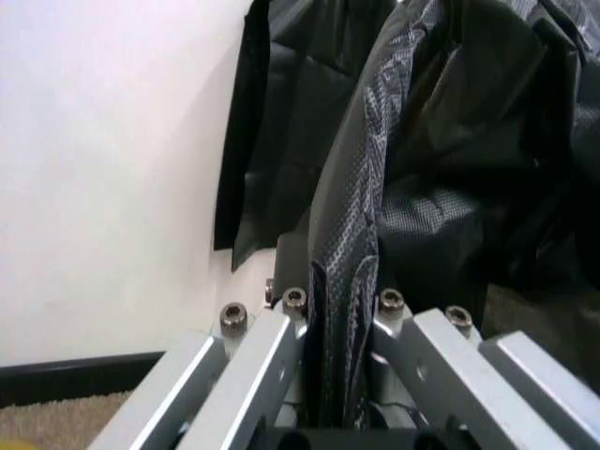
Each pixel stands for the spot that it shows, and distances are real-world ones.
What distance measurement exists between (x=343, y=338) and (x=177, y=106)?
0.372 meters

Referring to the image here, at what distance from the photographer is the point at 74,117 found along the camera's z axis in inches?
13.54

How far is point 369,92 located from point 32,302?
477 millimetres

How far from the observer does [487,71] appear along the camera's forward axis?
0.140m

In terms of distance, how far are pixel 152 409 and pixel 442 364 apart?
0.206 ft

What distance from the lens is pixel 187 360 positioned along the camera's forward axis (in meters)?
0.073

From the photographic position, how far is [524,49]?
5.39 inches

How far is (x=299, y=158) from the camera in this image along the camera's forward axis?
1.583ft

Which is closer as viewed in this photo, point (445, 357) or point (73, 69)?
point (445, 357)

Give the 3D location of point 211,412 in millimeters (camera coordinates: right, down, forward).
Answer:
(-17, 28, 60)

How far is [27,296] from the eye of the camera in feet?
1.259

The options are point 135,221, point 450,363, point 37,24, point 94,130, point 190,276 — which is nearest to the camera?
point 450,363

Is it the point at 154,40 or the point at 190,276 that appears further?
the point at 190,276

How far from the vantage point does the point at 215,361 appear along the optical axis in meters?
0.079

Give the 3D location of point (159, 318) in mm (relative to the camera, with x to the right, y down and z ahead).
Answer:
(-221, 109, 482)

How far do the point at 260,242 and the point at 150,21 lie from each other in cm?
27.2

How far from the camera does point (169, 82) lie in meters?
0.376

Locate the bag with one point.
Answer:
[344, 235]
